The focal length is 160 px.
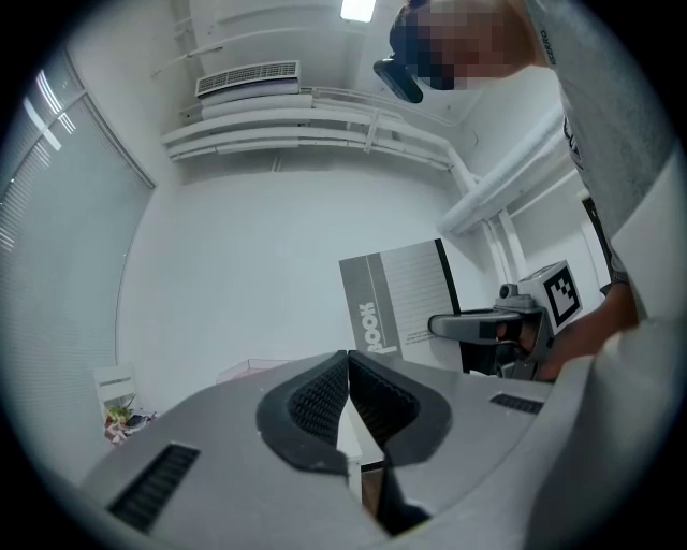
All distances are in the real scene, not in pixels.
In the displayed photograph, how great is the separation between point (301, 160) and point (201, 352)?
1.92m

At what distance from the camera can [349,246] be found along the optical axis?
1.25 m

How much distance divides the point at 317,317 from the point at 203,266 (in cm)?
96.4

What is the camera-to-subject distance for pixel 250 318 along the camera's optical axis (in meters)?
0.97

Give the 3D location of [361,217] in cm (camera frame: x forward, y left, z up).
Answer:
(135.1, -14.1, 46.6)

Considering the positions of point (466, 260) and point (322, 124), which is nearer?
point (322, 124)

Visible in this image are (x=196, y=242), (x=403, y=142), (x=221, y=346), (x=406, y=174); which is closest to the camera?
(x=221, y=346)

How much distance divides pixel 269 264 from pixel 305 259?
26.2cm

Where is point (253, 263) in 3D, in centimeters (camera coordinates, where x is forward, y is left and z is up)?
(109.4, 66.4, 5.7)

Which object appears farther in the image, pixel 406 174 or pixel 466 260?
pixel 406 174

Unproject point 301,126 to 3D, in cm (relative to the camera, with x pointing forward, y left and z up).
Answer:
(117.2, 40.3, 134.3)

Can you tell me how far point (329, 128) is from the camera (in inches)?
46.63

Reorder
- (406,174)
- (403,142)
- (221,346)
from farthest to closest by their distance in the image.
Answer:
(406,174)
(403,142)
(221,346)

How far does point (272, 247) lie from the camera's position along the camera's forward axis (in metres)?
1.15

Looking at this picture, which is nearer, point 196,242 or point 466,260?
point 196,242

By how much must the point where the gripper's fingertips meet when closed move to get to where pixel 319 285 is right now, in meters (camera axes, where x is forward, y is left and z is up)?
(1.015, 0.186, -0.043)

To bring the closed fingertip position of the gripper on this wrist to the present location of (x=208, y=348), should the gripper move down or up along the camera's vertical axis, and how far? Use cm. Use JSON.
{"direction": "down", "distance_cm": 46.8}

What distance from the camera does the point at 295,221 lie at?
49.20 inches

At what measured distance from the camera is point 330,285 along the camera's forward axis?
3.732 ft

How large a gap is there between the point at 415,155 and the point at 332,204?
103.3 centimetres

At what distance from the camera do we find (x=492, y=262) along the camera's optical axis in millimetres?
1317

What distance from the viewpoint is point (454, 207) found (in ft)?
4.16

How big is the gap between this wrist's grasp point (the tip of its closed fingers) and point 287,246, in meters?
1.18

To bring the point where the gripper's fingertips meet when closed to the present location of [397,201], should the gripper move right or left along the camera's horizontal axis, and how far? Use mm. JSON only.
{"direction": "right", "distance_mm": 511}

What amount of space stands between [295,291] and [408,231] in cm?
108.0

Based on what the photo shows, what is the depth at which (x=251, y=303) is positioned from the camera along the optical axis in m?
1.01

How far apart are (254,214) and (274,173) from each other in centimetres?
52.4
